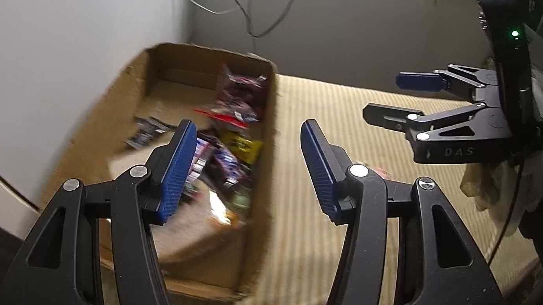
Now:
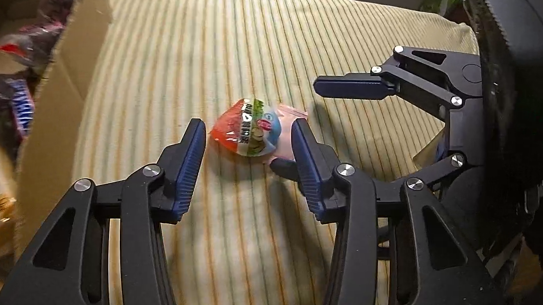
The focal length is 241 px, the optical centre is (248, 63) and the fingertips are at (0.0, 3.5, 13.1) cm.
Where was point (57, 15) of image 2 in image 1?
[236, 95]
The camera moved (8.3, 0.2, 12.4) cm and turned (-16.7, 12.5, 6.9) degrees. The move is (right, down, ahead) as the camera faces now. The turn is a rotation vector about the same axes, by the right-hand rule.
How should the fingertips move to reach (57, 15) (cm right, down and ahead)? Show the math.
In image 1: (236, 95)
Lens distortion: too large to triangulate
Depth: about 14.3 cm
Right of the camera: about -15.2 cm
Down from the camera: about -3.8 cm
Offset = (right, down, depth) - fingertips = (-15.2, -3.8, 14.3) - (0.0, 3.5, 13.1) = (-15.2, -7.3, 1.2) cm
If I closed now, would that point be between the fingertips? no
